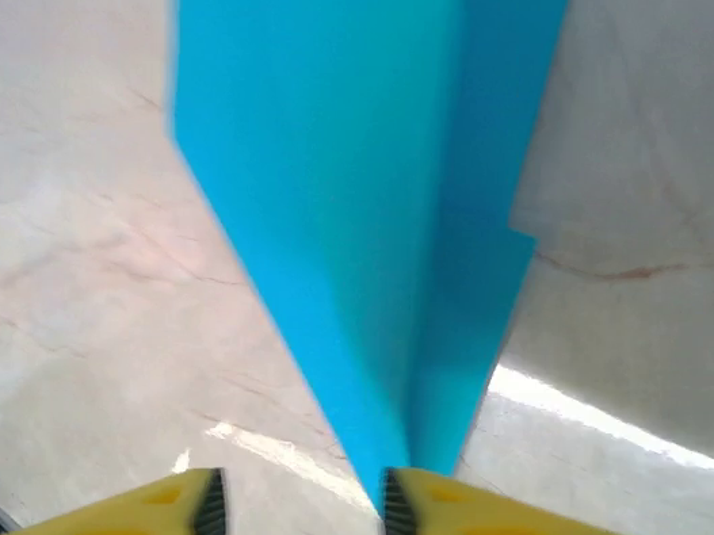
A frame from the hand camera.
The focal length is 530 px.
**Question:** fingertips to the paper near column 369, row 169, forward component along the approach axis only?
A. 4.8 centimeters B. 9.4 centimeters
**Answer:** A. 4.8 centimeters

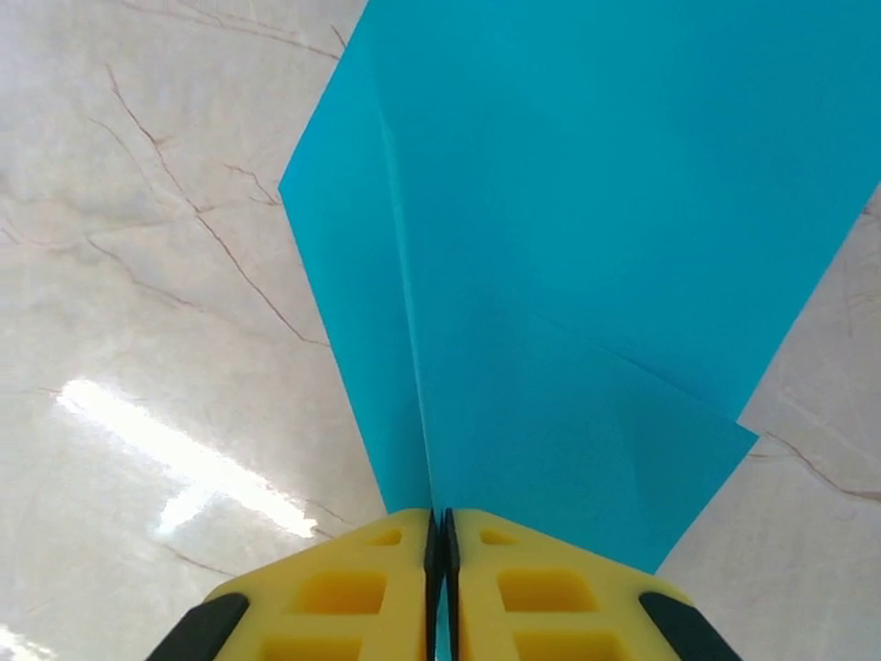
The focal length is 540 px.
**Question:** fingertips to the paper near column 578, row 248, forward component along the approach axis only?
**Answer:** 2.6 centimeters

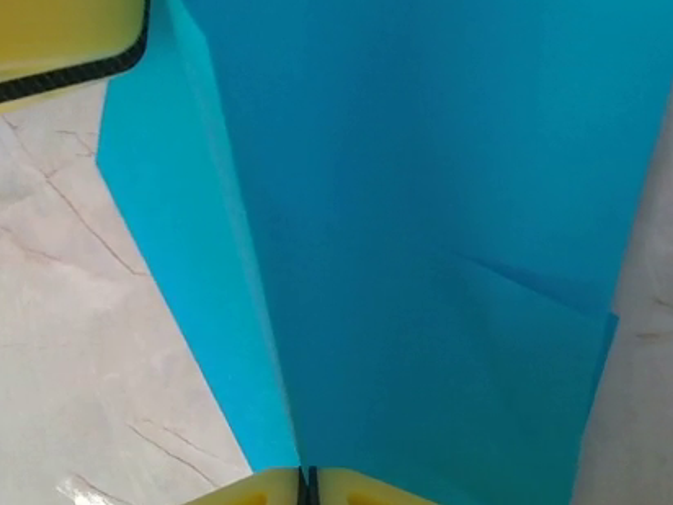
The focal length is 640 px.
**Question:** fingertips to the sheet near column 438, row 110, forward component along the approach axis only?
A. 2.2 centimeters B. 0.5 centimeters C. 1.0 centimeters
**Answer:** A. 2.2 centimeters

